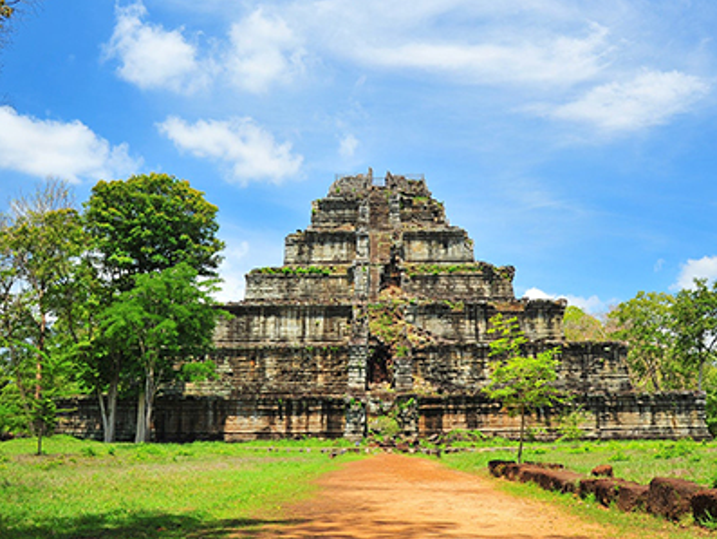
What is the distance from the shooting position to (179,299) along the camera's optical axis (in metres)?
29.3

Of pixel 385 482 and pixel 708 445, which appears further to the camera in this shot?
pixel 708 445

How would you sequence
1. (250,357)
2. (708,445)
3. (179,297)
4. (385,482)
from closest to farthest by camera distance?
(385,482)
(708,445)
(179,297)
(250,357)

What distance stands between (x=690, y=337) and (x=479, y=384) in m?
17.3

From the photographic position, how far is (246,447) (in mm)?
27790

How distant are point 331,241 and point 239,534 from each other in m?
36.6

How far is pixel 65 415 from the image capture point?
33.7m

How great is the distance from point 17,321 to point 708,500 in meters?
35.1

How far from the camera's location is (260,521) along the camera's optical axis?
30.2ft

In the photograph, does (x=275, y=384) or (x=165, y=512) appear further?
(x=275, y=384)

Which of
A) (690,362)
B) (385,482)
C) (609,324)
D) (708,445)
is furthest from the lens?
(609,324)

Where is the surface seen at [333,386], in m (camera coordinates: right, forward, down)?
(-1.33, 33.82, 6.23)

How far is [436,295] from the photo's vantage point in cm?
4020

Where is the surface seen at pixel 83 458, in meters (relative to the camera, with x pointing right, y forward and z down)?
(-8.68, 20.36, 5.97)

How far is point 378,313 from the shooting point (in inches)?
1477

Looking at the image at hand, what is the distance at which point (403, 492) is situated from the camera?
12.5 meters

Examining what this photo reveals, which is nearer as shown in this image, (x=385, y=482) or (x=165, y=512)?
(x=165, y=512)

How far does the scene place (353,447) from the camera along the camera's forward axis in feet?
88.1

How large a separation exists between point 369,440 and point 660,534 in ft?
71.9

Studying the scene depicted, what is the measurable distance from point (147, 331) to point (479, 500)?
2036 centimetres

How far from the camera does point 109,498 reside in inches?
431

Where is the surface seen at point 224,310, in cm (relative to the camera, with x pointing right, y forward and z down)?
(-770, 3650, 233)

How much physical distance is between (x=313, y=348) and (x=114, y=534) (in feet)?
87.5
